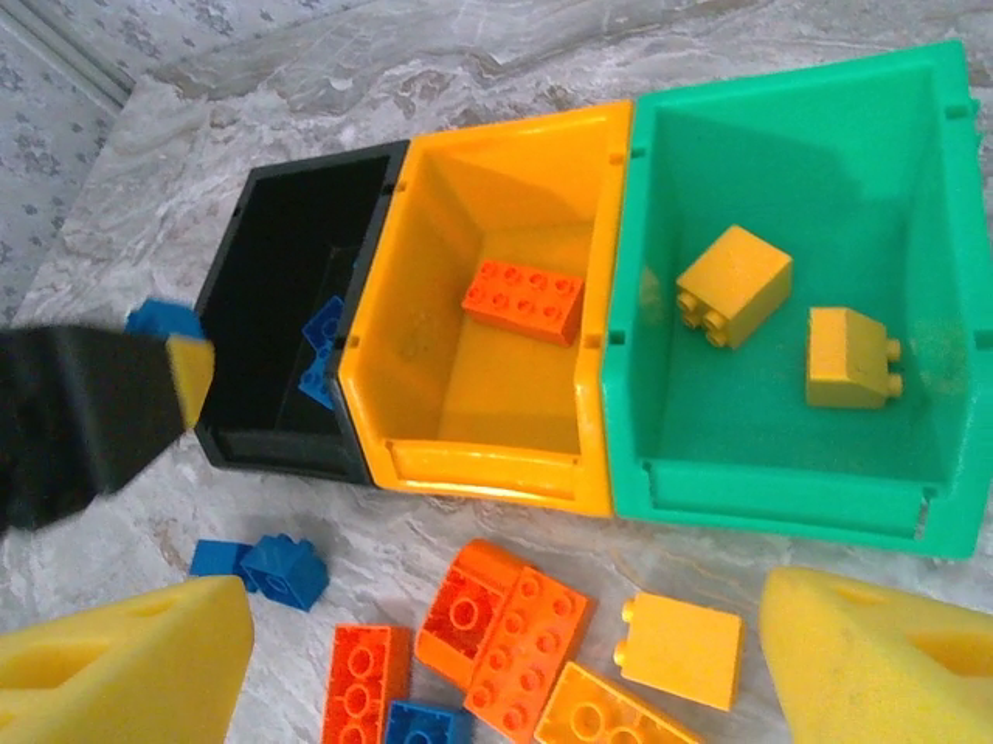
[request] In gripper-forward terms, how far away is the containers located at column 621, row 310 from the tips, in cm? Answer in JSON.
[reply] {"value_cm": 14.8}
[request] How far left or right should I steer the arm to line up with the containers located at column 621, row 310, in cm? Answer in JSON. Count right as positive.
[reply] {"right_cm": 4.6}
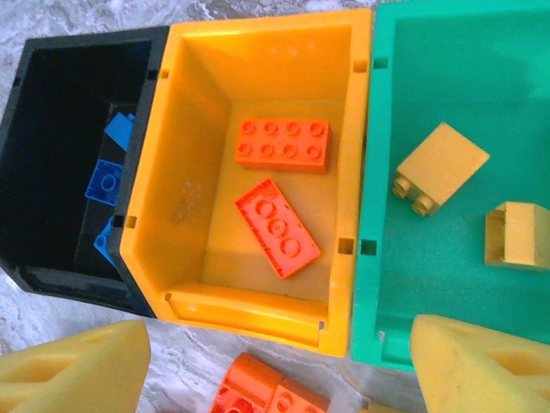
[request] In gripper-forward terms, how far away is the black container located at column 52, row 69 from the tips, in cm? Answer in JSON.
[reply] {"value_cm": 19.9}
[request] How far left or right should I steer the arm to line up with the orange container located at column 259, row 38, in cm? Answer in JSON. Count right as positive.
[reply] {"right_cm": -1.0}
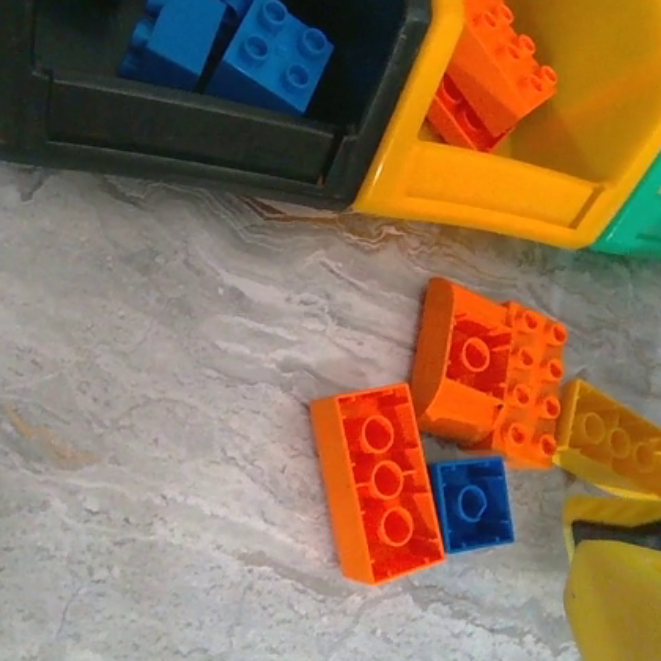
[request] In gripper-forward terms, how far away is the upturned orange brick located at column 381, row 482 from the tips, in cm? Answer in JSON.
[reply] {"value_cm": 10.7}
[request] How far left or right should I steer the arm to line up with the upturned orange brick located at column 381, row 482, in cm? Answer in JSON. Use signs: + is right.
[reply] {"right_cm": 4.4}
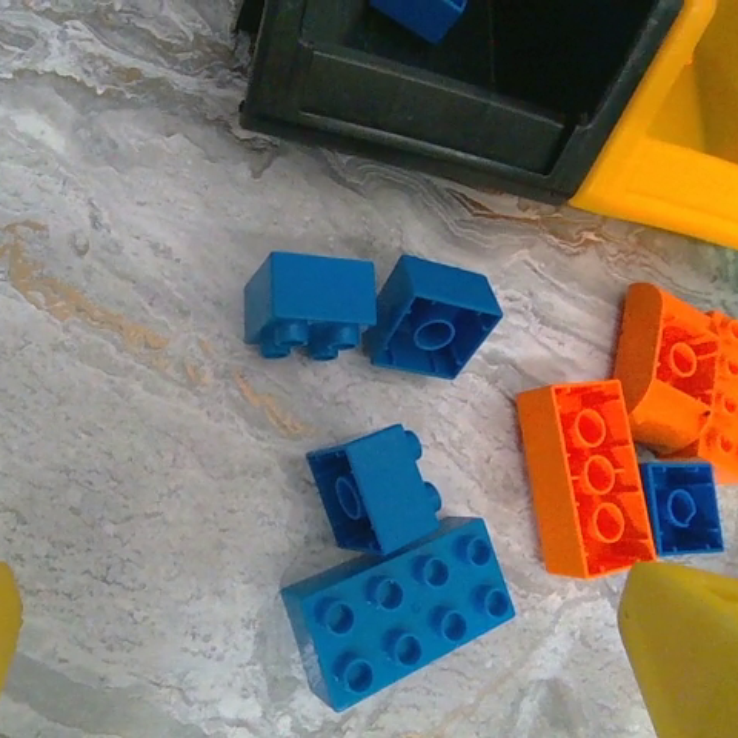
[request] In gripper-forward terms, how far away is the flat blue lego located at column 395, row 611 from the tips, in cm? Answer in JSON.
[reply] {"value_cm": 5.6}
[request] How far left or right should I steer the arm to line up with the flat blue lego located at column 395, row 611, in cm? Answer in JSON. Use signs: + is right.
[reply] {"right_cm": 2.2}
